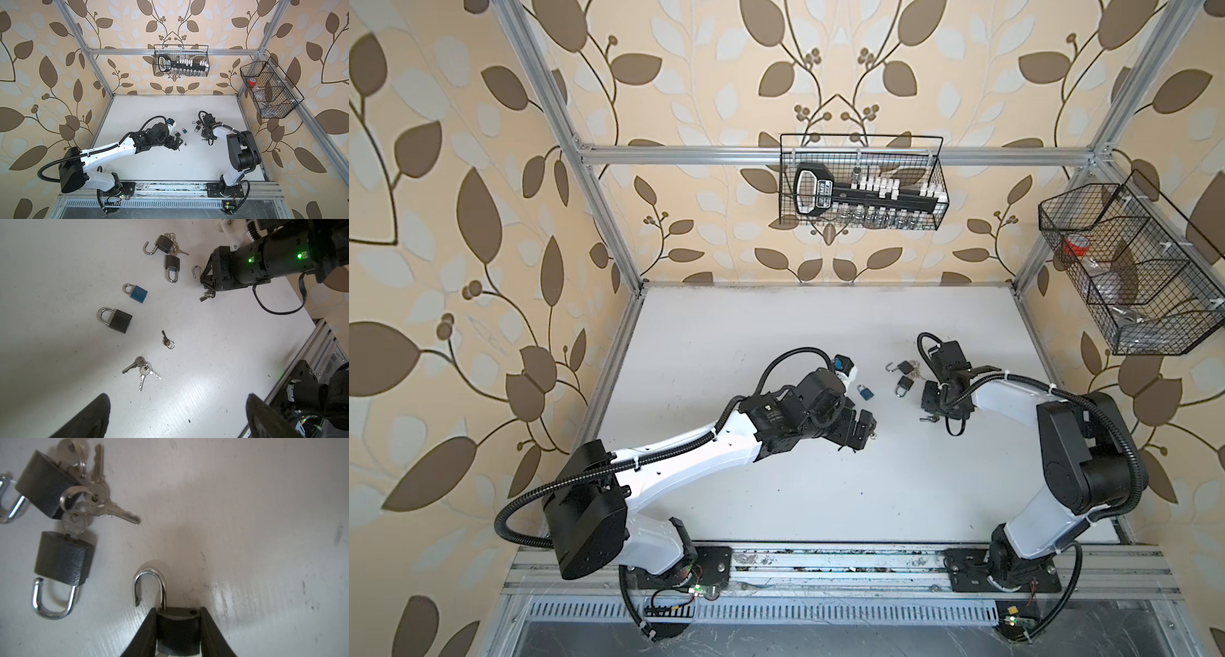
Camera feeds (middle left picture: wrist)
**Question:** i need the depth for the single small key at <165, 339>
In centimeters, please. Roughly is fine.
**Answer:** 26 centimeters, roughly.

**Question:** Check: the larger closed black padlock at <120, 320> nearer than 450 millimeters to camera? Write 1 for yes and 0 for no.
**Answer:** 1

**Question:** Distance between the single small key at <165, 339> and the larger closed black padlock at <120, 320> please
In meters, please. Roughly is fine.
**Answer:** Around 0.09 meters, point to point.

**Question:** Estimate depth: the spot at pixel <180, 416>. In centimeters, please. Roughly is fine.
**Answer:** I'd estimate 25 centimeters.

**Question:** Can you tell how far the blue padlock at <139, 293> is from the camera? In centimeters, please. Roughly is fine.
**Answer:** About 26 centimeters.

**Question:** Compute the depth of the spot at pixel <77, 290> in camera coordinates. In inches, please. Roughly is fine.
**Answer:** I'd estimate 9 inches.

